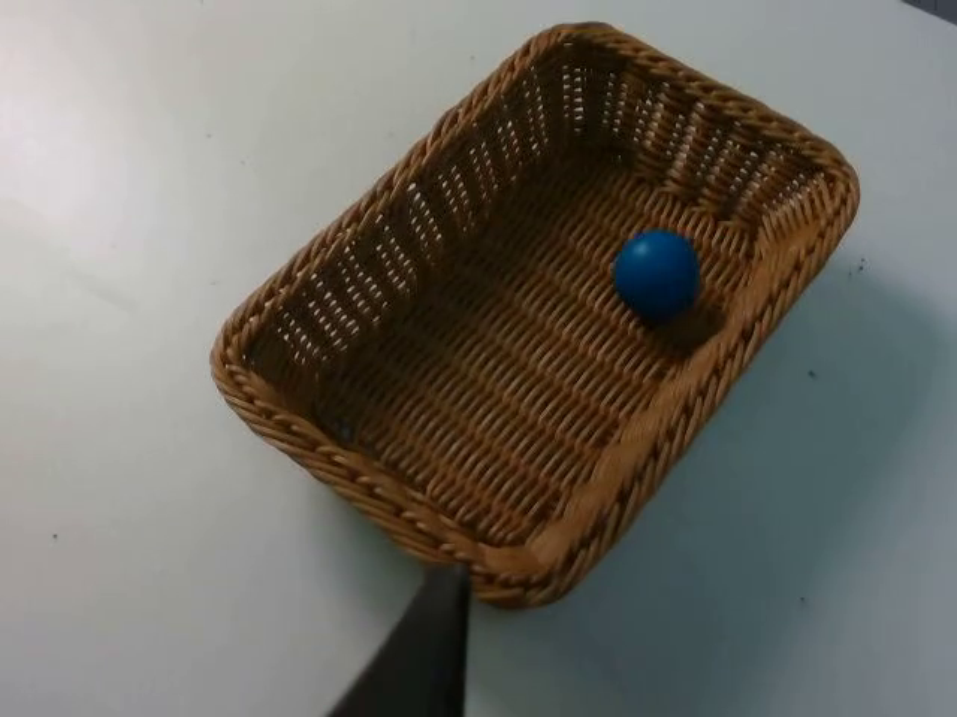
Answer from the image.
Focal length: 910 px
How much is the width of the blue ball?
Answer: Roughly 4.1 centimeters.
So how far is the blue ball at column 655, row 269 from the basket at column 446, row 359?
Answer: Roughly 11.4 centimeters.
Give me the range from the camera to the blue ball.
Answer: Roughly 44.9 centimeters.
